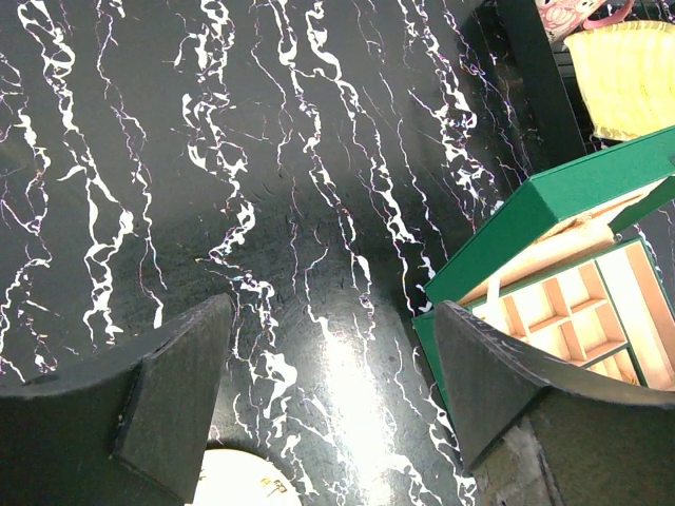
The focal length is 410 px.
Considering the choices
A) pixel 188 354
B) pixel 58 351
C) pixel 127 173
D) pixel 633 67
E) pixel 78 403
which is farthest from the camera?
pixel 633 67

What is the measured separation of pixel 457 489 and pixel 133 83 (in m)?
0.503

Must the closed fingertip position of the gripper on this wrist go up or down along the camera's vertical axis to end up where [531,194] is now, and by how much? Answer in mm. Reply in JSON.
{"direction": "up", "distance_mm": 53}

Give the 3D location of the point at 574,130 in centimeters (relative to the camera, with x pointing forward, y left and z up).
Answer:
(43.5, -25.1, 13.5)

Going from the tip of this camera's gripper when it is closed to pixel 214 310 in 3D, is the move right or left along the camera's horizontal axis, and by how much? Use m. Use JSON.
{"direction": "left", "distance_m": 0.037}

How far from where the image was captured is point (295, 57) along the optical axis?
17.42 inches

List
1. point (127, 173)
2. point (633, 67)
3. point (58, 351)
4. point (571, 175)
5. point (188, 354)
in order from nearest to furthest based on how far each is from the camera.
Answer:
point (188, 354) → point (571, 175) → point (58, 351) → point (127, 173) → point (633, 67)

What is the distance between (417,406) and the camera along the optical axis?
0.403 metres

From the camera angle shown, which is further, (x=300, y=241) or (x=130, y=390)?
(x=300, y=241)

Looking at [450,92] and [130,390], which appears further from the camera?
[450,92]

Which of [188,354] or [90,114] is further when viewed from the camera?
[90,114]

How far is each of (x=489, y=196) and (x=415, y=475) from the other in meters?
0.307

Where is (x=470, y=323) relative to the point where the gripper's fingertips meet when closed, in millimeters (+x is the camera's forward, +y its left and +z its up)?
(-33, -39, 1)

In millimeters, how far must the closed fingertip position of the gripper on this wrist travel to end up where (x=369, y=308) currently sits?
264

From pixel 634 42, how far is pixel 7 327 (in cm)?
74.5

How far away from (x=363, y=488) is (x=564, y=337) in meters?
0.237

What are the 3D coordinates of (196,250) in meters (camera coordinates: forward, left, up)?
(0.378, 0.131, 0.006)

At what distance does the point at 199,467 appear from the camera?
0.118 meters

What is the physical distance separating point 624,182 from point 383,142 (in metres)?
0.261

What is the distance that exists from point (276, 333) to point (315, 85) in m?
0.265

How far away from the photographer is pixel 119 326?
13.75 inches

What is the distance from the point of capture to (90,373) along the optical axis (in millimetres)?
77

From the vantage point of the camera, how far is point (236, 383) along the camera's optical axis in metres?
0.365

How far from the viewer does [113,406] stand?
0.233ft

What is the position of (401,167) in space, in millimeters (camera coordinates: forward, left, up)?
(449, -68, 98)

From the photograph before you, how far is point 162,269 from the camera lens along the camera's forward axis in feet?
1.204

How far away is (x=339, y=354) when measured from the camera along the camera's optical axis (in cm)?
39.3
